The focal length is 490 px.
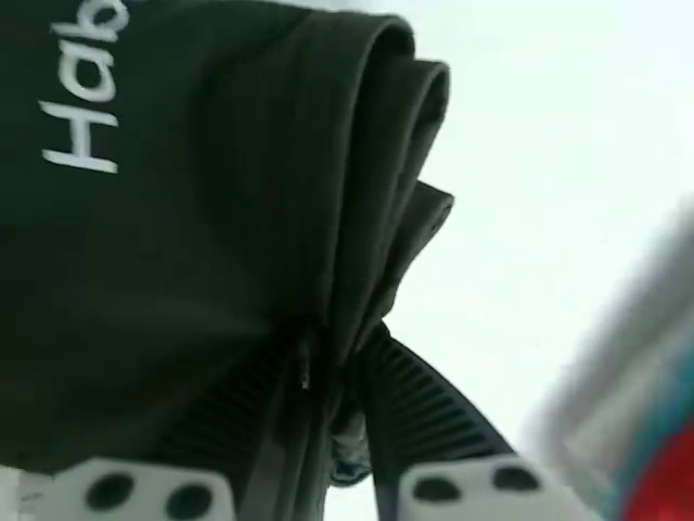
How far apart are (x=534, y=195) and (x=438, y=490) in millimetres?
119

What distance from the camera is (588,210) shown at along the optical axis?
16.8 centimetres

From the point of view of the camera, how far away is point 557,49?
153 mm

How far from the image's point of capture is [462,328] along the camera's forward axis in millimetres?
179

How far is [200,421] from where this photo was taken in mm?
91

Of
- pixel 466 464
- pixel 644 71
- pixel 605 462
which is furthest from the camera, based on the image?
pixel 605 462

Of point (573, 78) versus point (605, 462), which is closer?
point (573, 78)

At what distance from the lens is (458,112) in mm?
158

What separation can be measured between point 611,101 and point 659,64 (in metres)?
0.018

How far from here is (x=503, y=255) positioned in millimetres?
172

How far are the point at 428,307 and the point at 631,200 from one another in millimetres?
78

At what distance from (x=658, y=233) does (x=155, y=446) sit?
0.556 feet

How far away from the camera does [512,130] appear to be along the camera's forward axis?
16.0cm

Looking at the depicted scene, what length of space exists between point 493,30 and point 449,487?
5.24 inches

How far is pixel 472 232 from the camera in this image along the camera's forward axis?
16.9cm

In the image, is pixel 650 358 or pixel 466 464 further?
pixel 650 358

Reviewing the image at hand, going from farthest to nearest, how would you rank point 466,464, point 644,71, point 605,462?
point 605,462
point 644,71
point 466,464

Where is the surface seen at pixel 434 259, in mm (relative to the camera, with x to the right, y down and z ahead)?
(27, 0, 171)

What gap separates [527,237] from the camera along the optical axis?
0.170m

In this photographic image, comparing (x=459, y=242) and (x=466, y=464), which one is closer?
(x=466, y=464)

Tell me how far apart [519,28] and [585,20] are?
2.0 cm

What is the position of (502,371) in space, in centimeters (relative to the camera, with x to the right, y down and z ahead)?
(5.4, 4.2, 18.4)

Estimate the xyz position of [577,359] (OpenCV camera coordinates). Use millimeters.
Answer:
(82, 37, 184)
